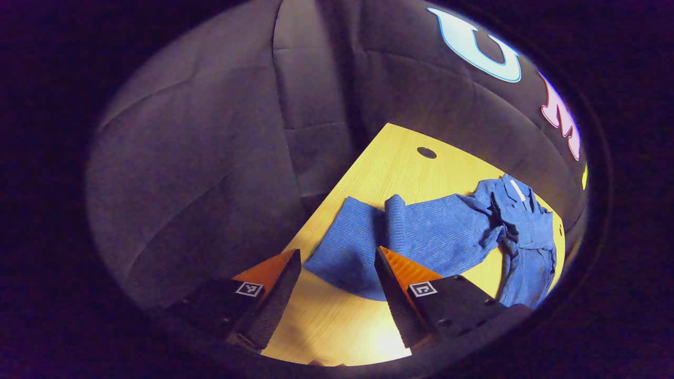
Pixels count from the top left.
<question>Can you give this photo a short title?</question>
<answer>Blue Clothing Between Gripper Jaws</answer>
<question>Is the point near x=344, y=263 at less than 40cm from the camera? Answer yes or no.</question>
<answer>Yes.</answer>
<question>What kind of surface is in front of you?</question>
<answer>a light yellow wood-look tabletop</answer>
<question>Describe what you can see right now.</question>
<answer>Blue clothing is spread across a yellowish table beside dark padded fabric with big letters on it, and my black and orange gripper jaws are in the foreground.</answer>
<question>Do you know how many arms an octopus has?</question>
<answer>An octopus has eight arms.</answer>
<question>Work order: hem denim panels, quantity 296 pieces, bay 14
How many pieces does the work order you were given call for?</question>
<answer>296 pieces</answer>
